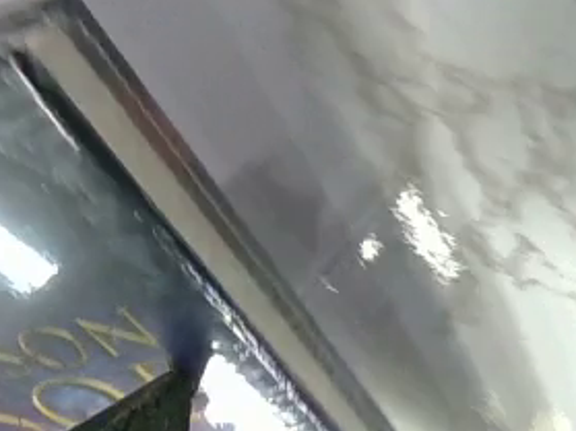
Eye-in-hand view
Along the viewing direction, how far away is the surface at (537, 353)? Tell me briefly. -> Relative to the camera, the surface at (537, 353) sits at a depth of 17.2 centimeters.
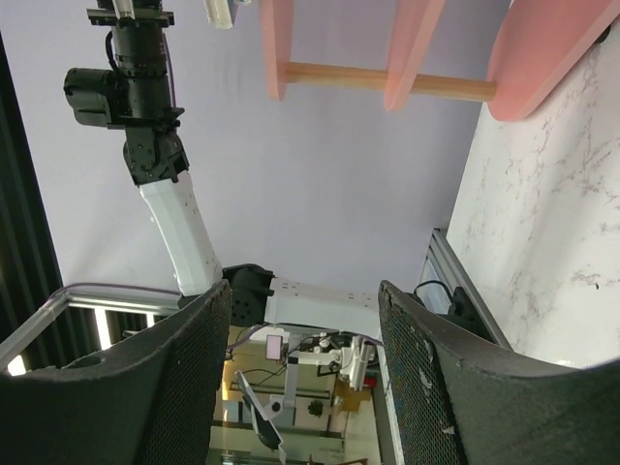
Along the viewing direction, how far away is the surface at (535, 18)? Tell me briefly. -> Relative to the camera, the surface at (535, 18) sits at a depth of 47.4 centimeters.
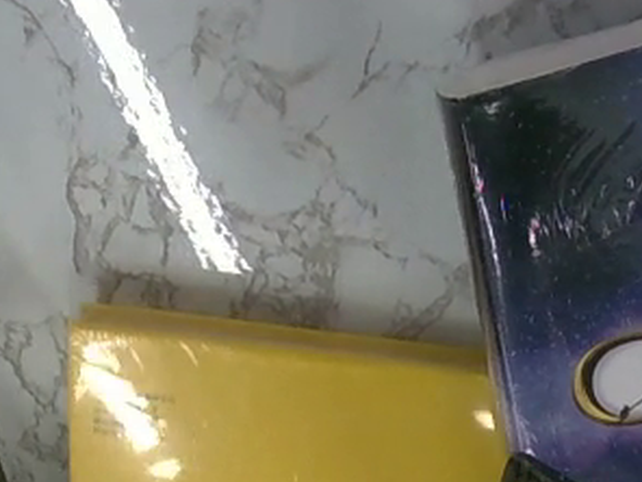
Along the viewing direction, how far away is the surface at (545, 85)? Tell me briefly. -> Relative to the camera, the surface at (545, 85) sits at a depth of 16.3 centimeters.
